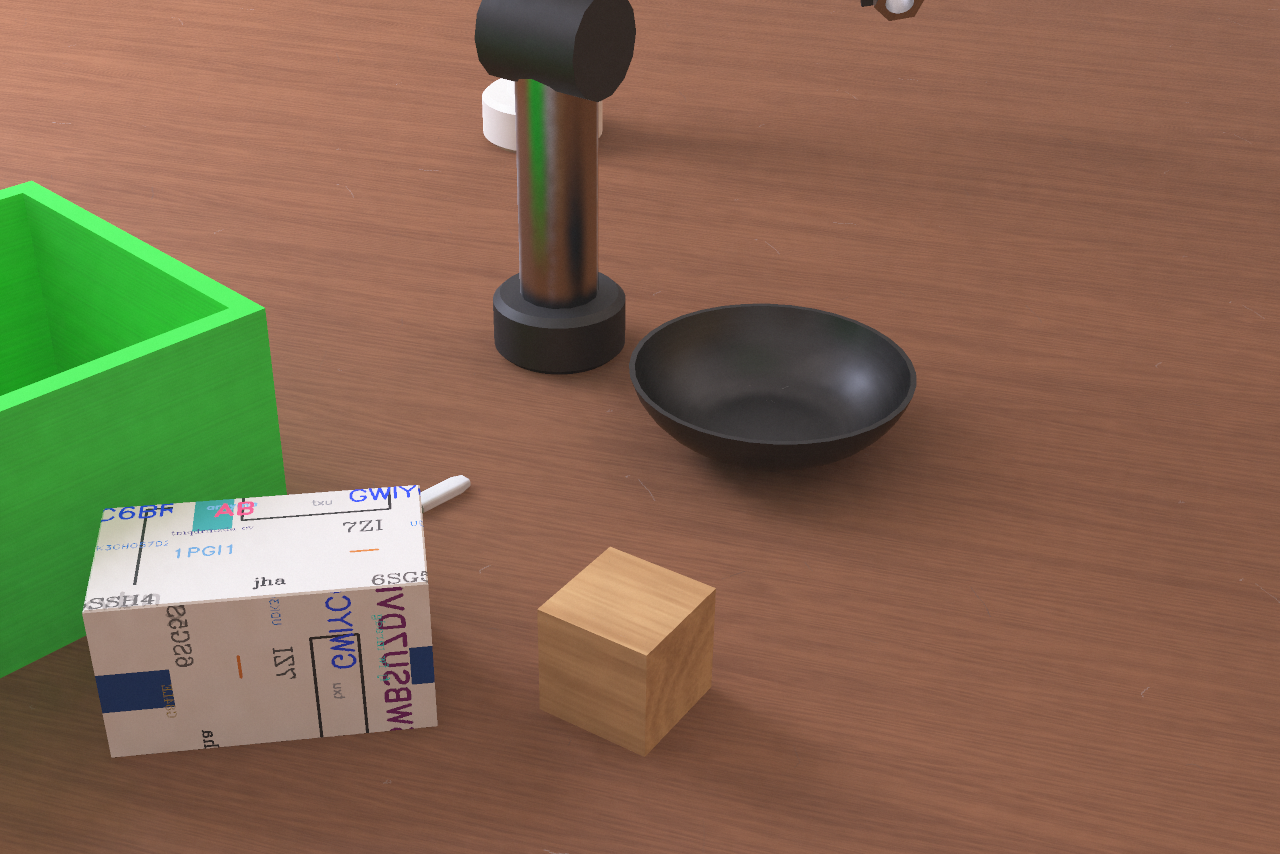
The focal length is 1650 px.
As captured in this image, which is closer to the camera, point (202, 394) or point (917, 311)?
point (202, 394)

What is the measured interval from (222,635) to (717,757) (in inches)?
7.83

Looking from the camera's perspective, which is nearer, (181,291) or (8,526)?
(8,526)

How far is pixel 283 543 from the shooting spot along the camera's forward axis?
25.74 inches

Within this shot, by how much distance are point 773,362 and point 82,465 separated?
381 millimetres

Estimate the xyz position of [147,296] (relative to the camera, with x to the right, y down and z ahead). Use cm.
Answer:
(-23.1, -6.1, 77.5)

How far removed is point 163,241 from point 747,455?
0.464 metres

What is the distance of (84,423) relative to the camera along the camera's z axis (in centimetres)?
67.7

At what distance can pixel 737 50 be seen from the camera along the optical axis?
55.14 inches

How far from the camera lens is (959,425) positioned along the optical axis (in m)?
0.880

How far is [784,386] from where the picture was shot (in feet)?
2.959

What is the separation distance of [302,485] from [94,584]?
0.199 m

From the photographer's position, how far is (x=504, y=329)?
0.918 meters

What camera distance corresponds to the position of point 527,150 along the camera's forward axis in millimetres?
871

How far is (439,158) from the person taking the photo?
118.7 cm

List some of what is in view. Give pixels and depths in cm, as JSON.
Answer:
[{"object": "box", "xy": [261, 620], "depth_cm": 63.0}, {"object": "bowl", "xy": [772, 384], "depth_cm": 90.3}]

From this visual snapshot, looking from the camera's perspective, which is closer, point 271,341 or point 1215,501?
point 1215,501

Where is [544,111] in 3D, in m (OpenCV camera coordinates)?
(-0.049, -0.163, 0.854)
